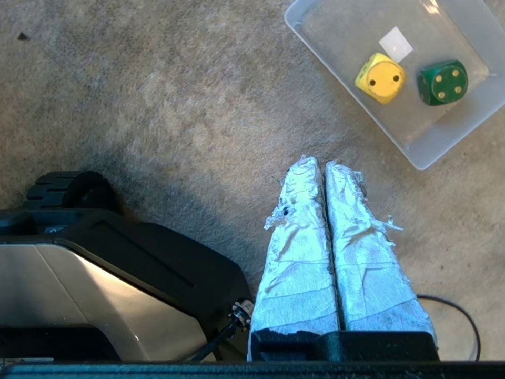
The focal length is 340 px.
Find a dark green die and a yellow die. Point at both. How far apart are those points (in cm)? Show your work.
Dark green die: pixel (443, 81), depth ≈ 43.0 cm
Yellow die: pixel (380, 78), depth ≈ 42.8 cm
Difference in the image plane ≈ 8.0 cm
Depth difference = 43.0 − 42.8 = 0.2 cm
Total distance = √(difference in the image plane² + depth difference²) = √(8.0² + 0.2²) = 8.0 cm
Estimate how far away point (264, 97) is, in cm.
49.1
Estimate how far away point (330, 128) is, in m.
0.505
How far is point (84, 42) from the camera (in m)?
0.469
